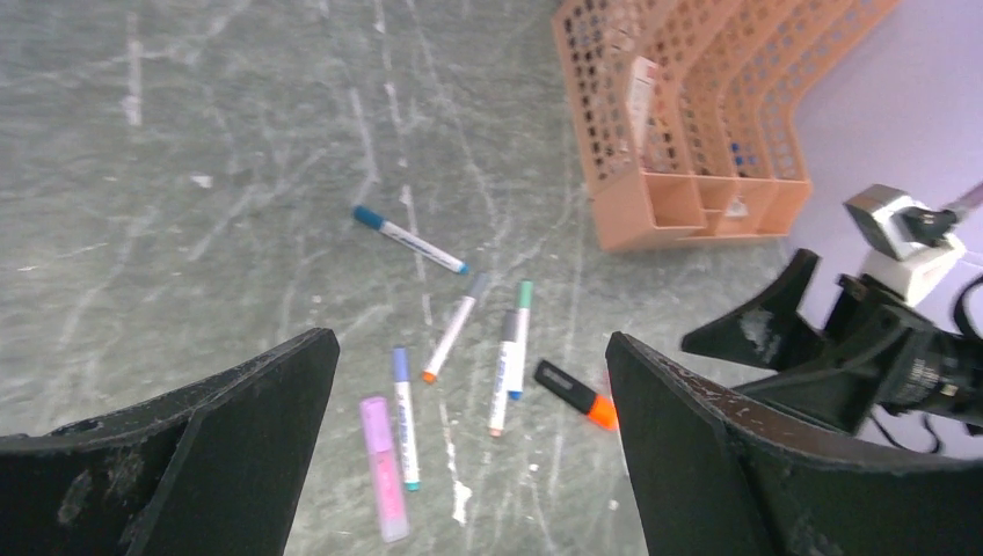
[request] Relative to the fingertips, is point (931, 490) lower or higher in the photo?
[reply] lower
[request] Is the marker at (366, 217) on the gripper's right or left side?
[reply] left
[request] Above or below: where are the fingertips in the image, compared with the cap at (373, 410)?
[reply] above
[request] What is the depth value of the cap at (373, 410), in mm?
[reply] around 422 millimeters
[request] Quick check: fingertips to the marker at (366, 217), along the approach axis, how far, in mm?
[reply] around 261 millimeters
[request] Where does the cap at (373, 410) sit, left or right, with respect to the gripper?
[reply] left
